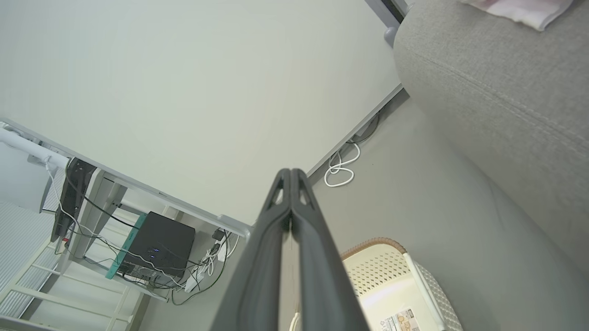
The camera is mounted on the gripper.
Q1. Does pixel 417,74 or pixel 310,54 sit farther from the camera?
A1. Of pixel 417,74 and pixel 310,54, the one farther from the camera is pixel 310,54.

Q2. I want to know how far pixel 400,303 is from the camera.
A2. Pixel 400,303 has a depth from the camera of 47.0 cm.

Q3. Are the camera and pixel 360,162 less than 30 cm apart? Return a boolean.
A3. false

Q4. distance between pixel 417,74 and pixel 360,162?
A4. Going straight from pixel 417,74 to pixel 360,162 covers 50.3 cm.

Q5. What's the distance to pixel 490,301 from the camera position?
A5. As far as I can tell, pixel 490,301 is 36.8 cm from the camera.

